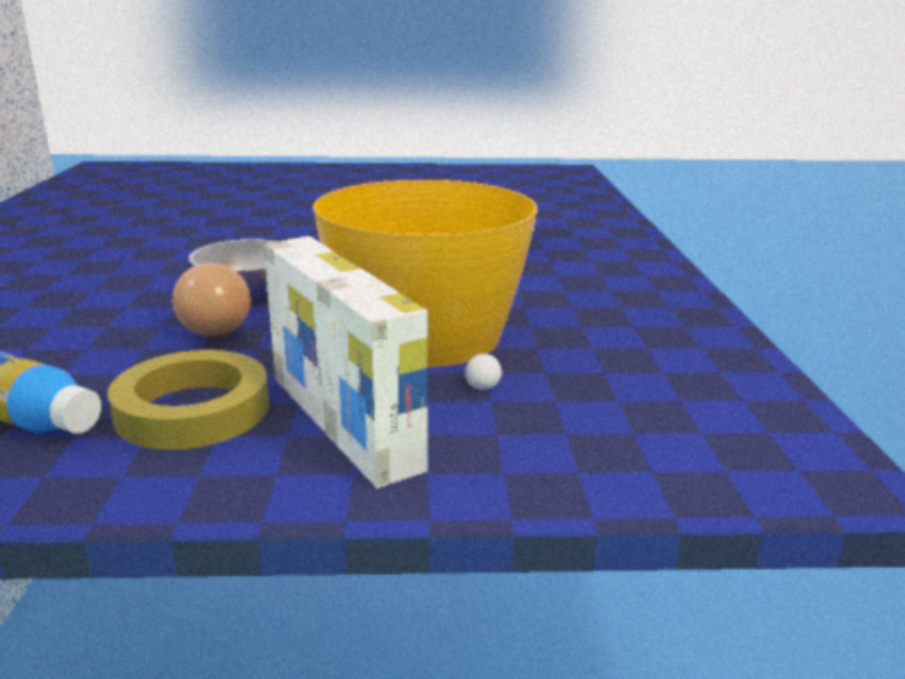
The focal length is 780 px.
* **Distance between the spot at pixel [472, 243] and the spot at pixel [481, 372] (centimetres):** 10
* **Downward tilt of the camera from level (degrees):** 24
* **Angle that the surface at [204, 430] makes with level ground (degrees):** 90
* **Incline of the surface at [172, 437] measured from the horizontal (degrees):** 90
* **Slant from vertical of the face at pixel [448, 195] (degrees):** 7
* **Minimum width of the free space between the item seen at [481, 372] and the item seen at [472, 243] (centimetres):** 3
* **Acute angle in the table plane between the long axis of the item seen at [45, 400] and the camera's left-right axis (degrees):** 26
